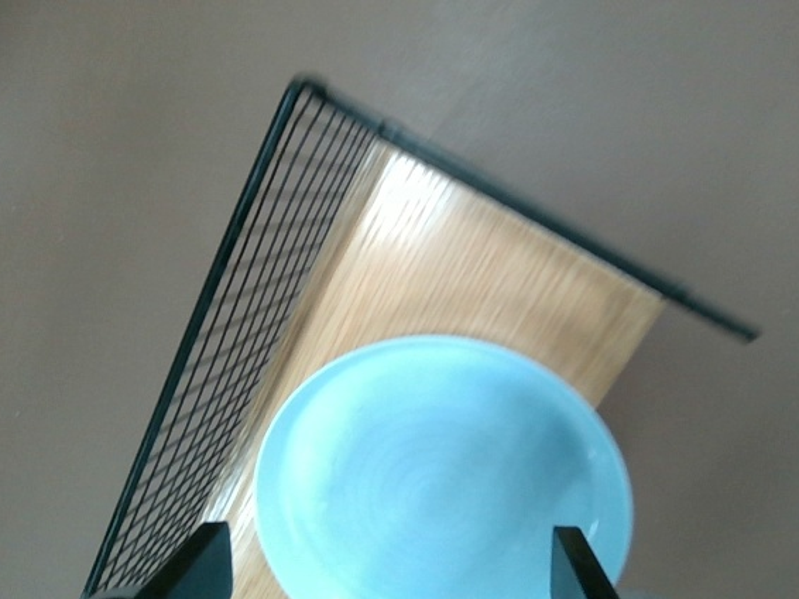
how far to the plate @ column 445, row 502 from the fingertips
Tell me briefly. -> That's about 126 millimeters.
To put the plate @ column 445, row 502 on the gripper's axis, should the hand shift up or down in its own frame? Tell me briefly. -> Move down.
